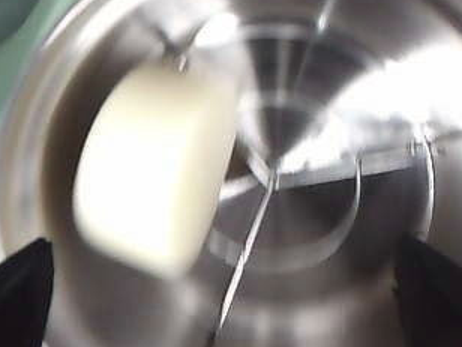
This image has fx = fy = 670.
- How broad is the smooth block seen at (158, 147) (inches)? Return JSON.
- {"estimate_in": 1.6}
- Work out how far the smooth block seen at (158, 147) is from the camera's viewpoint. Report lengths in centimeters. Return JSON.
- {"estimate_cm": 18.4}
